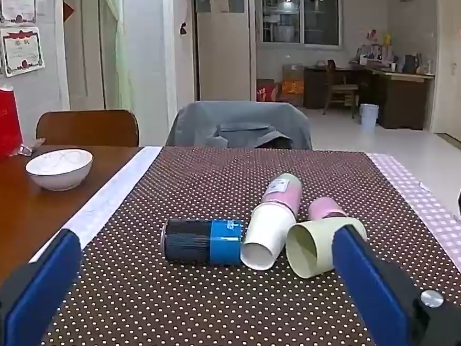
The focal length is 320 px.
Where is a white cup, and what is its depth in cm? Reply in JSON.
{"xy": [270, 222], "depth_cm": 44.9}
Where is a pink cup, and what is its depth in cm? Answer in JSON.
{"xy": [322, 207], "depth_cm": 49.2}
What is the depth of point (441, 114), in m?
3.378
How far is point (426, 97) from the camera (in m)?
3.493
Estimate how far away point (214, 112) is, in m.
1.180
